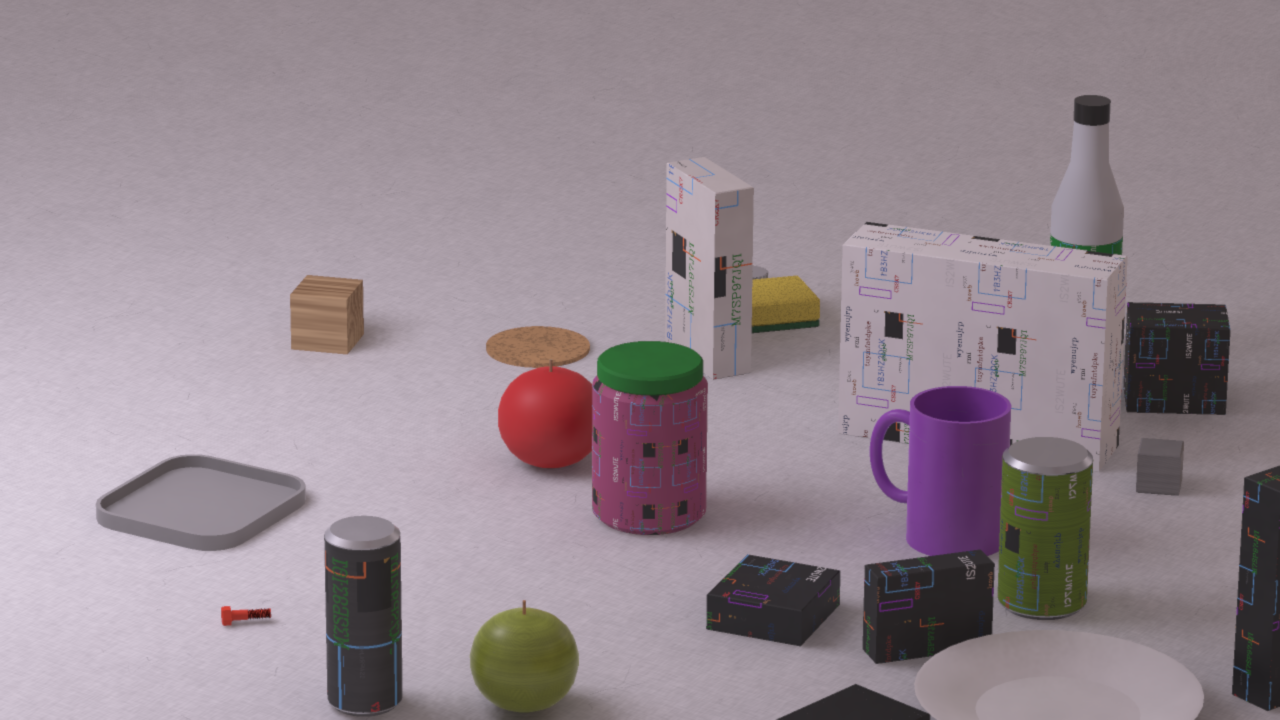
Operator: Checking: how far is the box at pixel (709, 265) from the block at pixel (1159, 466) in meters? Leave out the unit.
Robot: 0.43
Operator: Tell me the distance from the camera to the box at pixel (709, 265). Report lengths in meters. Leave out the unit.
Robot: 3.86
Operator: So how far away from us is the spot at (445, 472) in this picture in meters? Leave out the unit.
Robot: 3.70
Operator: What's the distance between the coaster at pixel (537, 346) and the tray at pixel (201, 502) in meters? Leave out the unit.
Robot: 0.42
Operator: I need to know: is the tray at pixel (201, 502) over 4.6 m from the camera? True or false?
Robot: False
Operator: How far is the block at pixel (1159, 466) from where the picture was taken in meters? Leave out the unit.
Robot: 3.66
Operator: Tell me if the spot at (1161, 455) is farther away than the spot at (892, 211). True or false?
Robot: False
